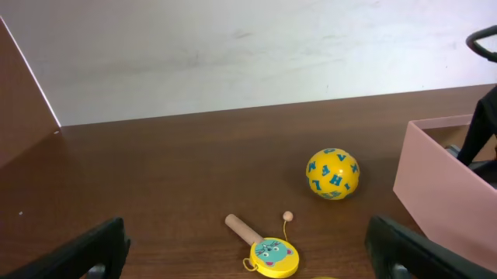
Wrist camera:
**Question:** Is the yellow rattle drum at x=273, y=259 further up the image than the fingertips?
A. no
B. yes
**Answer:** A.

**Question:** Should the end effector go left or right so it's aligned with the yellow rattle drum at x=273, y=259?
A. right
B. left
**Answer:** A.

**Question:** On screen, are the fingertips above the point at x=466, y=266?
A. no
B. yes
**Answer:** B.

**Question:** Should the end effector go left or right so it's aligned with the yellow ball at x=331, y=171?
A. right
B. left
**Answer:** A.

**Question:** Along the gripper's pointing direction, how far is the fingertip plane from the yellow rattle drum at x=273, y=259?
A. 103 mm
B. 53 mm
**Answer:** A.

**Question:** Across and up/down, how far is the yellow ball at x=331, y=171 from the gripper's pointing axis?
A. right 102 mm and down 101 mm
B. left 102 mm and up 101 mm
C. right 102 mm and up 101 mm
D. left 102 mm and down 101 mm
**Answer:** A.

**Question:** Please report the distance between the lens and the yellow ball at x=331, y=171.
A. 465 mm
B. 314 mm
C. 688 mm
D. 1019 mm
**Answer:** B.

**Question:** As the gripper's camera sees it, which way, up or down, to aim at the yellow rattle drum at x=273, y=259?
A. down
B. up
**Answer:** A.

